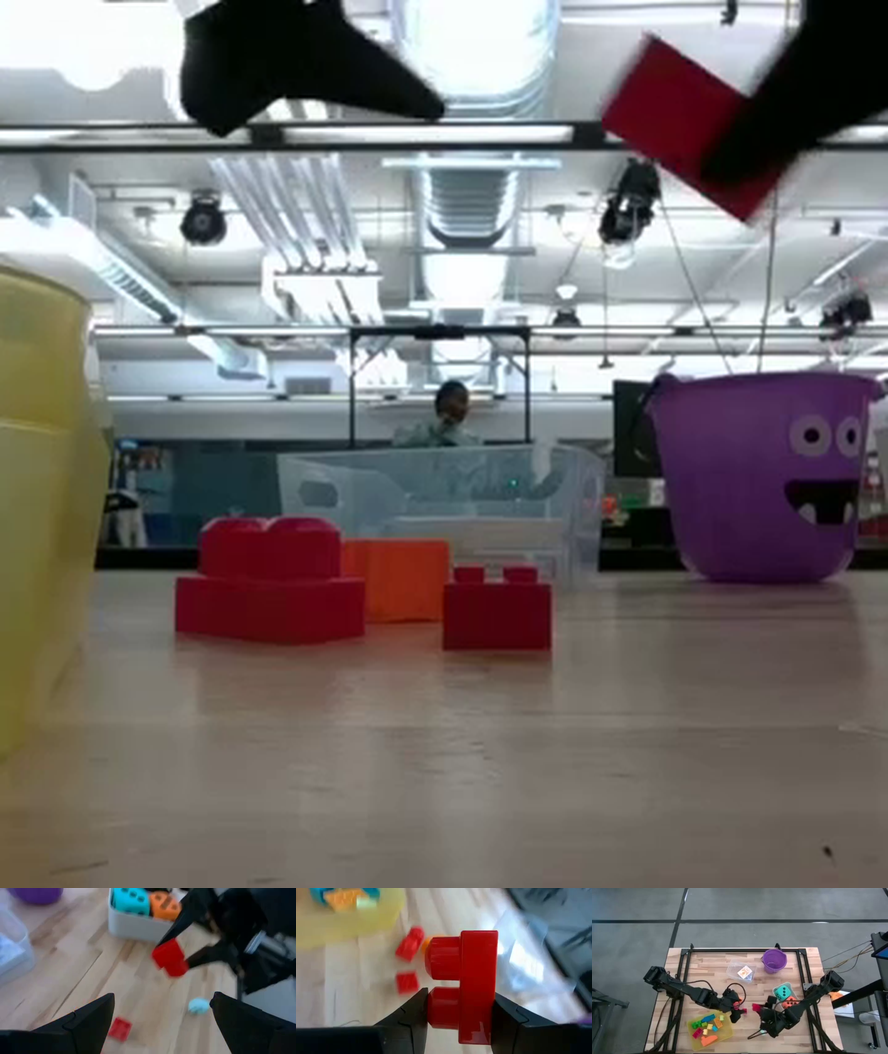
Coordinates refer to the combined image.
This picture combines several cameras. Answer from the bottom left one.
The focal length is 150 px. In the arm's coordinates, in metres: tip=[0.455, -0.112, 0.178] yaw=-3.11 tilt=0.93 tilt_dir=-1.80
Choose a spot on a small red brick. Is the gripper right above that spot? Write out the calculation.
Small red brick: pixel (119, 1027)
Where the gripper would land: (122, 1033)
Offset right in the picture ≈ -0.005 m
Offset up in the picture ≈ 0.010 m
Picture right, in the arm's axes = (cos(yaw), sin(yaw)) = (cos(-3.11), sin(-3.11)) = (-1.000, -0.032)
Picture up, in the arm's axes = (-sin(yaw), cos(yaw)) = (0.032, -1.000)
Move = offset right × picture right + offset up × picture up = -0.005 × (-1.000, -0.032) + 0.010 × (0.032, -1.000) = (0.005, -0.010) m
Goal = tip + move = (0.455, -0.112) + (0.005, -0.010) = (0.460, -0.122) m
Distance to move = √(0.005² + (-0.010)²) = 0.011 m
Lined up (within 0.02 m)? 0.011 < 0.02, so yes
